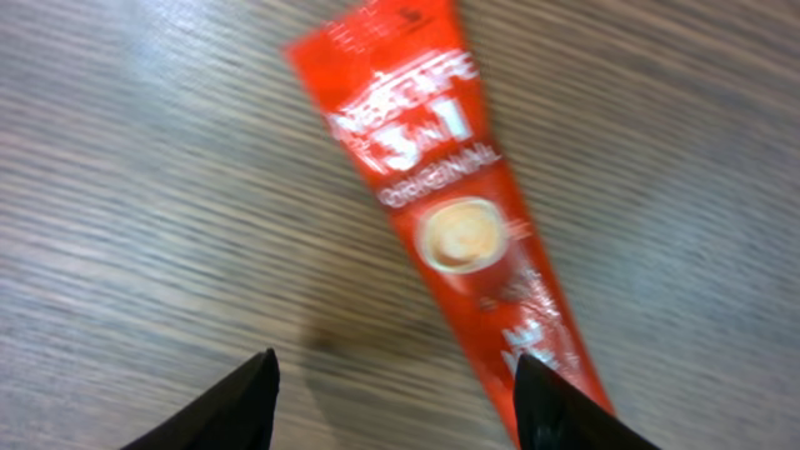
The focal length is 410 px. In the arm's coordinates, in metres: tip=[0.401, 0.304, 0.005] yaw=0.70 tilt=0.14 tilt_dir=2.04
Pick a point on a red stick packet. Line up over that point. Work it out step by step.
Red stick packet: at (388, 69)
Spot straight below the gripper: (394, 336)
Offset right in the image ≈ -0.001 m
Offset up in the image ≈ 0.067 m
Image right, in the arm's axes = (cos(yaw), sin(yaw)) = (cos(0.70), sin(0.70)) = (0.765, 0.644)
Image up, in the arm's axes = (-sin(yaw), cos(yaw)) = (-0.644, 0.765)
Move = offset right · image right + offset up · image up = -0.001 · (0.765, 0.644) + 0.067 · (-0.644, 0.765) = (-0.044, 0.051) m
Goal = tip + move = (0.401, 0.304) + (-0.044, 0.051) = (0.357, 0.355) m
Distance to move = √((-0.044)² + 0.051²) = 0.067 m
Lined up to begin with (within 0.02 m)? 0.067 ≥ 0.02, so no
